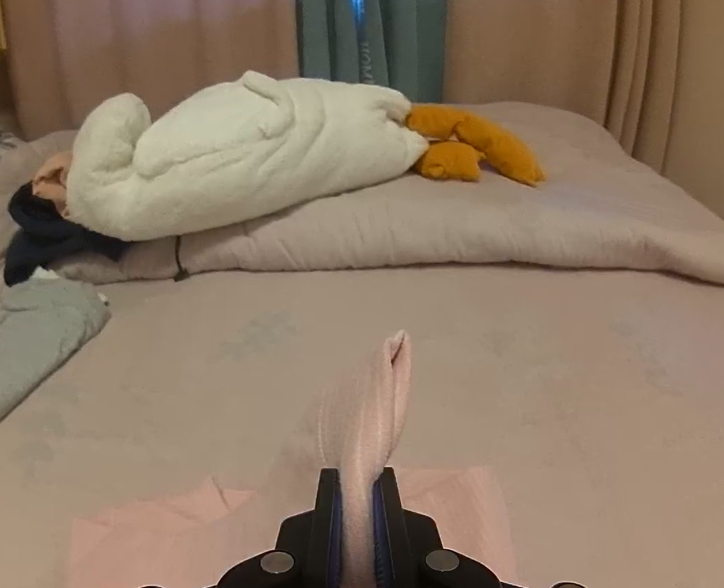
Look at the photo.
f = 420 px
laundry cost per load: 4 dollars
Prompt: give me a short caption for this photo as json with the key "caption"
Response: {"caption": "a gripper pinching a pink cloth over a bed with a white plush toy lying on a duvet"}

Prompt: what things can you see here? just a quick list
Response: bed, duvet, white and orange plush toy, pink cloth, curtains, gripper, some fabric on the left

Prompt: Is point (250, 234) nearer the camera than point (607, 182), or is it the reverse?
Response: Point (250, 234).

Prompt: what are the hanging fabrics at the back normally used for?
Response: they're curtains, normally used to cover a window and block light or give privacy.

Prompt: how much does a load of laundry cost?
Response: a load of laundry costs 4 dollars.

Prompt: Need the farther of point (634, 93) and point (14, 303) from the camera.
Response: Point (634, 93).

Prompt: I need to know: is the rolled duvet at (493, 225) over 31 centimetres from the camera?
Response: Yes.

Prompt: distance camera point (153, 45)
[cm] A rough figure will do. Don't use digits.
Response: One hundred one centimetres.

